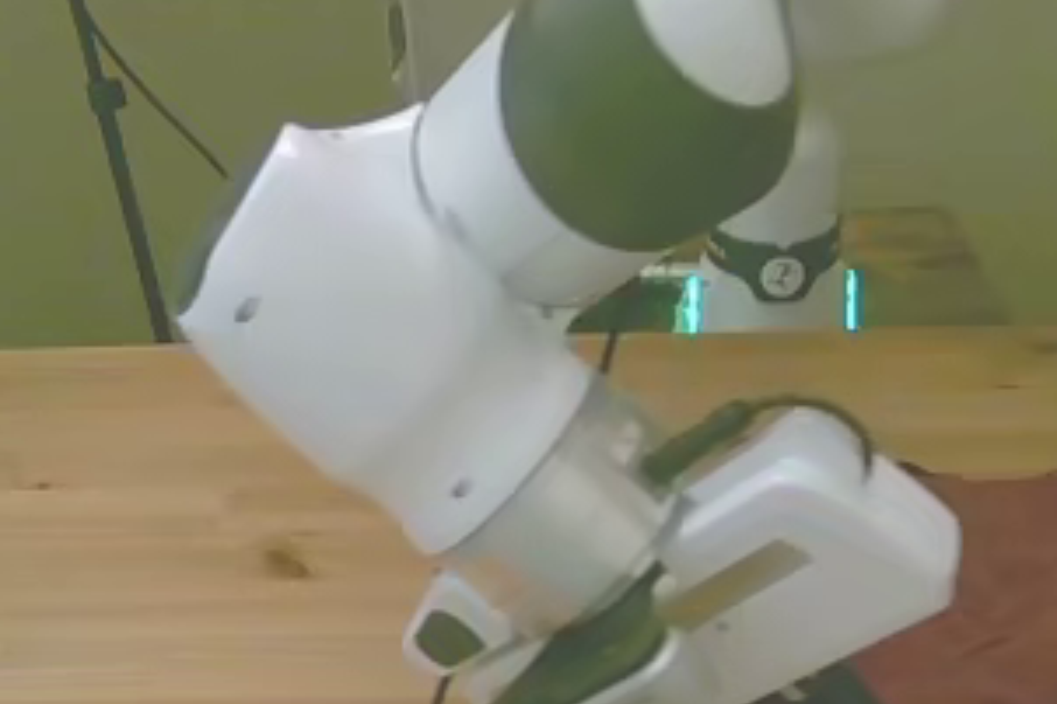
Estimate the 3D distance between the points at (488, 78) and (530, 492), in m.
0.14
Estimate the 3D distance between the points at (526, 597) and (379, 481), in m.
0.06
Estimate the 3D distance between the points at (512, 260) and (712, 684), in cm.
16.7
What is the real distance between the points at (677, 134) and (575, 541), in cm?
13.1
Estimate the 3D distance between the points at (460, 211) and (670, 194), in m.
0.08
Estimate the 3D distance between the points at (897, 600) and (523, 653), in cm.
13.7
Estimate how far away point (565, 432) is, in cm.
44.0
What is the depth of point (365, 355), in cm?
42.0
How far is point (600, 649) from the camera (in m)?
0.51
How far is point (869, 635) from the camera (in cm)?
45.8
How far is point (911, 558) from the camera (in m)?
0.43
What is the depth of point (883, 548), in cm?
43.1
